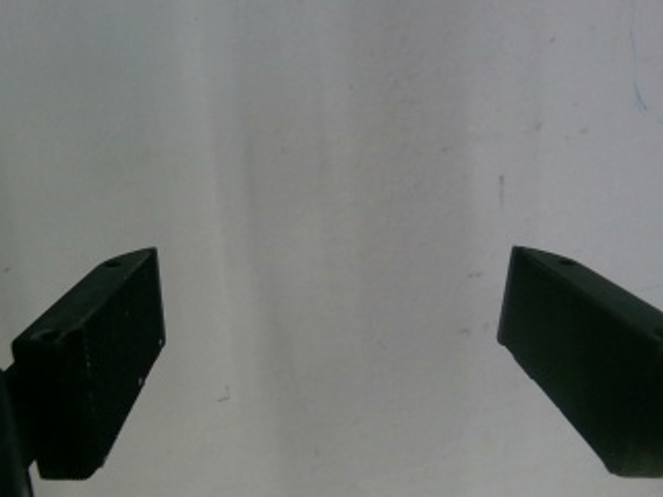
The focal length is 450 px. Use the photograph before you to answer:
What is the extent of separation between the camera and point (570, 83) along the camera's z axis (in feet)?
0.676

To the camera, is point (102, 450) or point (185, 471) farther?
point (185, 471)

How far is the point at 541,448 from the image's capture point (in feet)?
0.784

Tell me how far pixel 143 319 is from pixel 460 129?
16.1 cm

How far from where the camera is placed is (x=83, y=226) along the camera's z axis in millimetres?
179

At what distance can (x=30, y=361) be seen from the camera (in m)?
0.061

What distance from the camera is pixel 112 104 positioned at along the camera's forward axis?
173mm

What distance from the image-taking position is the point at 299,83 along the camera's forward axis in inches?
7.26

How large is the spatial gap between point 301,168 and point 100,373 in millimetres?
136

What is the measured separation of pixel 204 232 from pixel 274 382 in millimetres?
76

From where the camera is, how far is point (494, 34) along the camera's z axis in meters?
0.196

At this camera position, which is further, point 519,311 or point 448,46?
point 448,46

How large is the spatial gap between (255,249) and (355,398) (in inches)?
3.38

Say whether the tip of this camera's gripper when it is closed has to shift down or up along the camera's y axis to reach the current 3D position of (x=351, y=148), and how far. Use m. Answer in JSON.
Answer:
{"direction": "up", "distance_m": 0.049}

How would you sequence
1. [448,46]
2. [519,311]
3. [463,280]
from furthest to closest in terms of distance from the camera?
1. [463,280]
2. [448,46]
3. [519,311]

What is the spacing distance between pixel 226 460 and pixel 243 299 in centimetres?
8.0

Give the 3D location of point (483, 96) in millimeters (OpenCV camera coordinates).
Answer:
(65, -66, 200)

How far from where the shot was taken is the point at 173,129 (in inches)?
7.04

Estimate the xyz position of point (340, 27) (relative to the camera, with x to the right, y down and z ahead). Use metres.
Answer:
(0.003, -0.090, 0.183)

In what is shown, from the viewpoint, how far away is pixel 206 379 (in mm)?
200

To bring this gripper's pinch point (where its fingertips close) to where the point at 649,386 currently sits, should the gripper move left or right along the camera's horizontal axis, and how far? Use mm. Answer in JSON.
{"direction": "right", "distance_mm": 48}

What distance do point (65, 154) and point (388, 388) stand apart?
0.176 metres

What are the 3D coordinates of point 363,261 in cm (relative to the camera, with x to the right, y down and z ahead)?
(1.4, 0.6, 20.3)

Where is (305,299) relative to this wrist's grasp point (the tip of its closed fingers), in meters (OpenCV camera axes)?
(-0.011, 0.016, 0.089)

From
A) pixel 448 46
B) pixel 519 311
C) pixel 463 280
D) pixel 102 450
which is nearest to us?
pixel 102 450

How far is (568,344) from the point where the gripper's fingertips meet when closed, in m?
0.053
